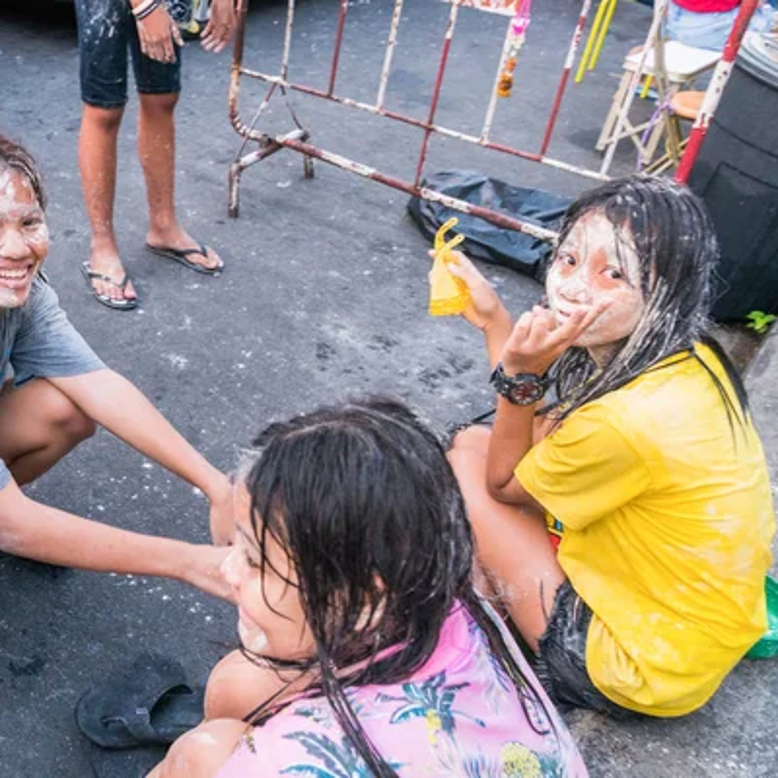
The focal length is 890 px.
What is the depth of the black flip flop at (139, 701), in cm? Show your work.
Edge pixels: (75, 707), (203, 707)
True size ≈ 28.3 cm
Size in the image = 203 - 75 = 128 px
Distance from the camera = focal length * true size / size in the image = 890 * 28.3 / 128 = 196.8 cm
